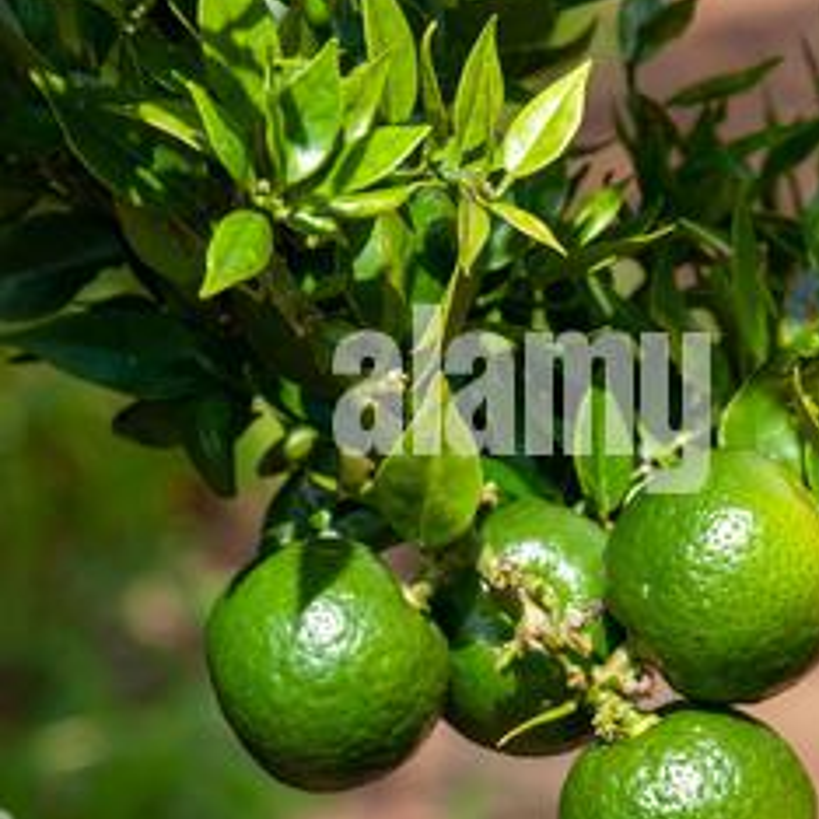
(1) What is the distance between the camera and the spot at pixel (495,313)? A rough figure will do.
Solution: Roughly 103 centimetres from the viewpoint.
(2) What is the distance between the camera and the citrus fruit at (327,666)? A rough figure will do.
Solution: Roughly 101 centimetres from the viewpoint.
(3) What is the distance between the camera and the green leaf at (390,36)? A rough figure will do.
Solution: Roughly 96 centimetres from the viewpoint.
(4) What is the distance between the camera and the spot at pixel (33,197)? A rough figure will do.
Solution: Roughly 106 centimetres from the viewpoint.
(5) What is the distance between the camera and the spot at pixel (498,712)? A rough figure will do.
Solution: Roughly 102 centimetres from the viewpoint.
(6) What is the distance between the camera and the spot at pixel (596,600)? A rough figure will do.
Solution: Roughly 101 centimetres from the viewpoint.
